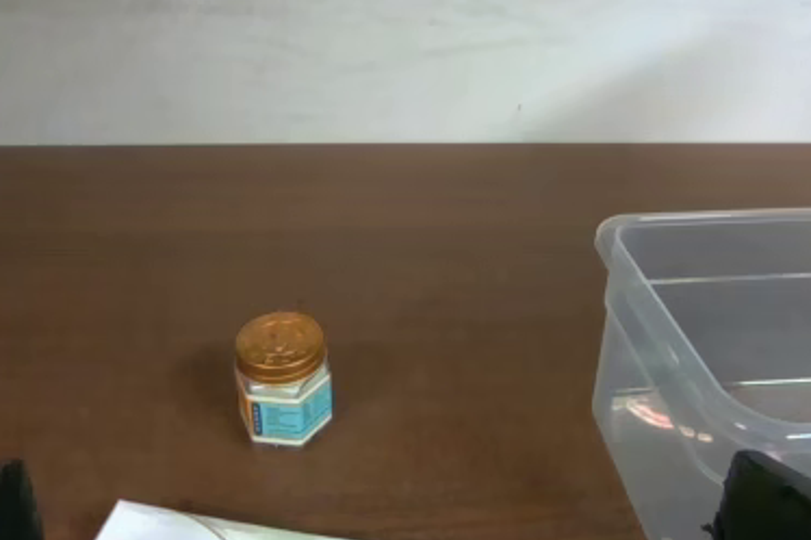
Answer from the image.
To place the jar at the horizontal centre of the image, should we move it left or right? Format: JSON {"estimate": "right"}
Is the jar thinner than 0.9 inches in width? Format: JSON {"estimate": false}
